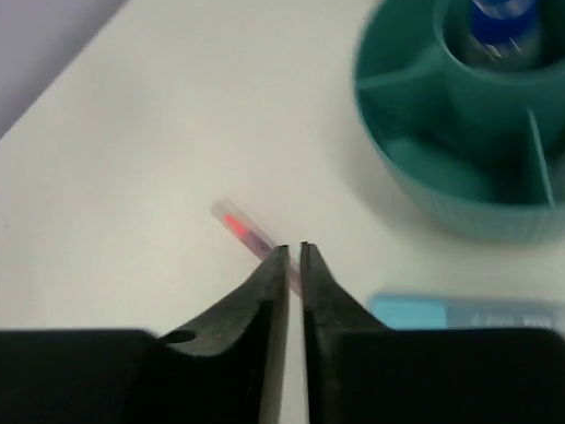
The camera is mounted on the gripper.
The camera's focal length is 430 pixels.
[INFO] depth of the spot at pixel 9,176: 0.455 m.
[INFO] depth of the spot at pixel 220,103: 0.367 m.
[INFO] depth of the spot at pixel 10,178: 0.453 m.
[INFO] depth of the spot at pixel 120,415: 0.031 m.
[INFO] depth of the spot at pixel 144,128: 0.394 m.
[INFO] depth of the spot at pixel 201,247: 0.334 m.
